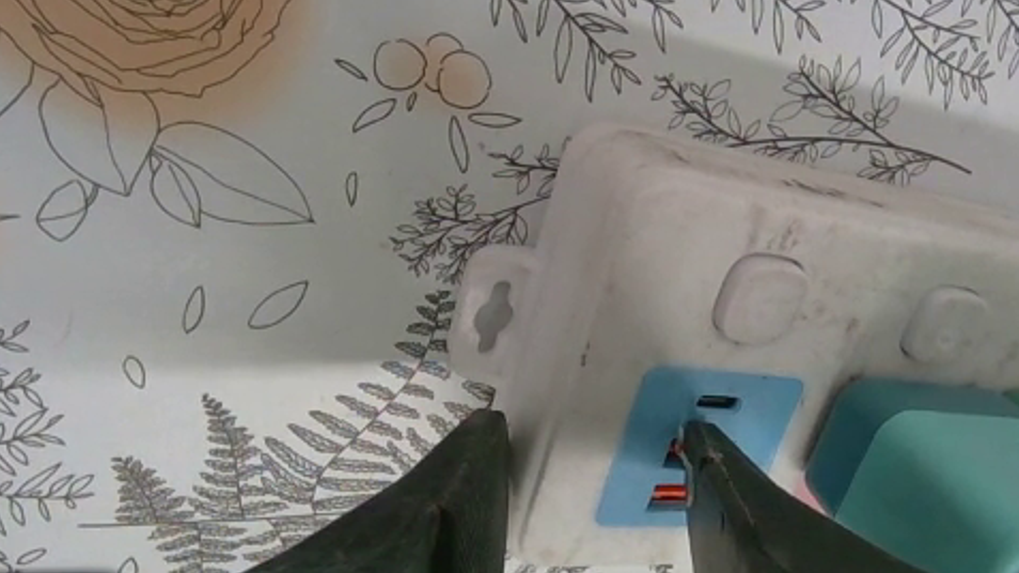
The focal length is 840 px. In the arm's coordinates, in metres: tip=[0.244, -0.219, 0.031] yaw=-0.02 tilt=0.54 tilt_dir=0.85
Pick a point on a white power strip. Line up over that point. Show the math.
White power strip: at (684, 255)
Spot straight below the gripper: (594, 432)
Offset right in the picture ≈ 0.012 m
Offset up in the picture ≈ 0.035 m
Picture right, in the arm's axes = (cos(yaw), sin(yaw)) = (cos(-0.02), sin(-0.02)) = (1.000, -0.020)
Picture up, in the arm's axes = (-sin(yaw), cos(yaw)) = (0.020, 1.000)
Move = offset right × picture right + offset up × picture up = 0.012 × (1.000, -0.020) + 0.035 × (0.020, 1.000) = (0.013, 0.035) m
New position = tip + move = (0.244, -0.219) + (0.013, 0.035) = (0.257, -0.184) m
Distance to move = √(0.013² + 0.035²) = 0.037 m
Lined up before the move (within 0.02 m)? 0.037 ≥ 0.02, so no
